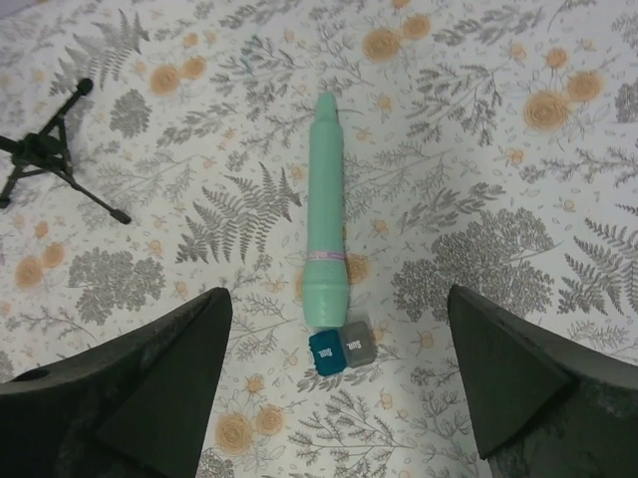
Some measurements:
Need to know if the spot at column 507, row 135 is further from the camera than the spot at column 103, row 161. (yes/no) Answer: No.
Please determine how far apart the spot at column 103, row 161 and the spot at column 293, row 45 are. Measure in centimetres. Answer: Approx. 26.9 cm.
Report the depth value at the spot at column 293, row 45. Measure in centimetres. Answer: Approx. 48.9 cm.
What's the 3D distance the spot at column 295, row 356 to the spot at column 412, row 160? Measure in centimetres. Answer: Approx. 22.9 cm.
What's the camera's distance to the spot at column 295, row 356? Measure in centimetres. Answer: Approx. 43.4 cm.
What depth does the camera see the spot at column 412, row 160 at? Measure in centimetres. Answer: Approx. 43.1 cm.
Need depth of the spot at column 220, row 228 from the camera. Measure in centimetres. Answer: Approx. 47.8 cm.
